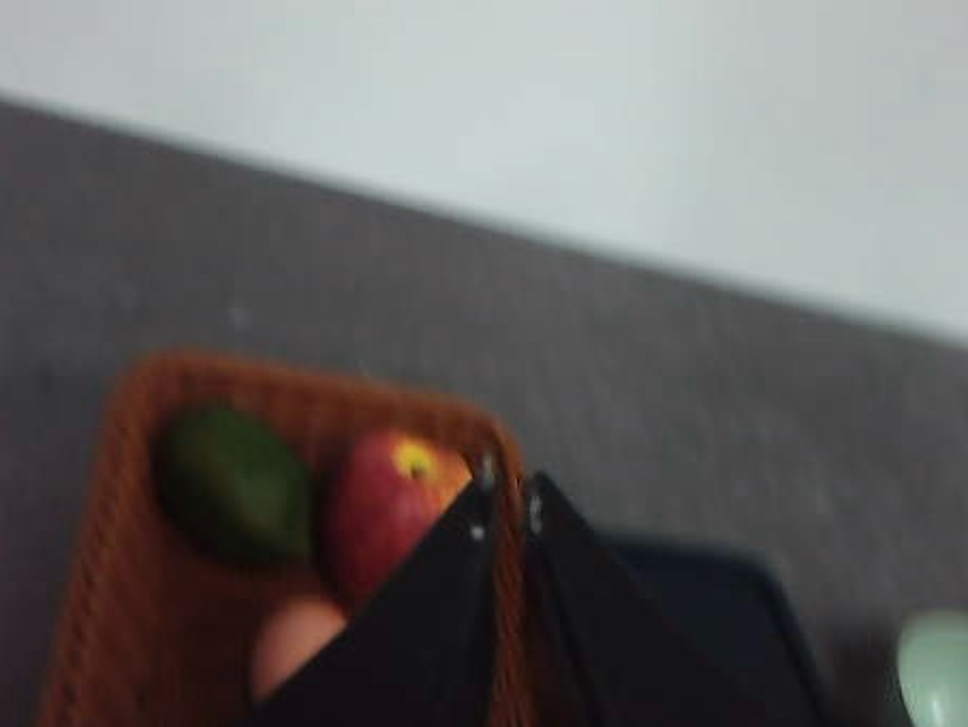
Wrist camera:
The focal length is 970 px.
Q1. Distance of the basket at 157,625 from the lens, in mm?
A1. 401 millimetres

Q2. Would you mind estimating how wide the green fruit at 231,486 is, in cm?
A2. 6.6 centimetres

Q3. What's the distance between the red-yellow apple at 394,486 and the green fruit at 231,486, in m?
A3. 0.069 metres

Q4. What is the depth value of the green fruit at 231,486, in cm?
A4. 41.5 centimetres

